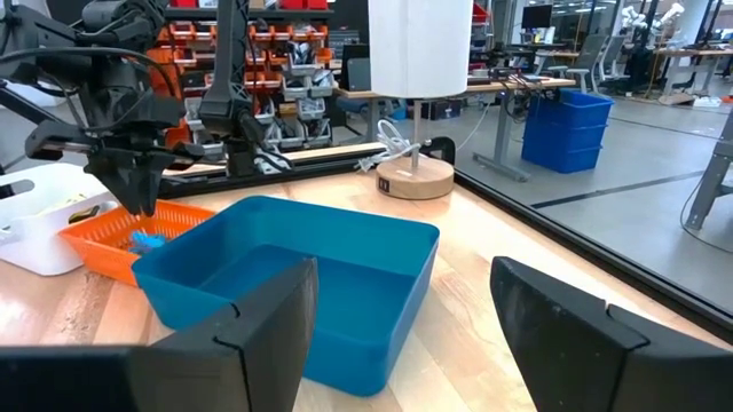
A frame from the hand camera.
From the viewpoint of this photo, the spot at (457, 120) is 14 feet away.
The spot at (696, 38) has a depth from the camera of 15 feet.
When the spot at (234, 164) and the spot at (573, 60) are compared by camera distance, the farther is the spot at (573, 60).
Measured point to point, the spot at (457, 120) and the spot at (300, 89) are 9 feet apart.
The image puts the spot at (616, 245) at a depth of 7 feet.
The spot at (195, 64) lies at roughly 7 feet from the camera.
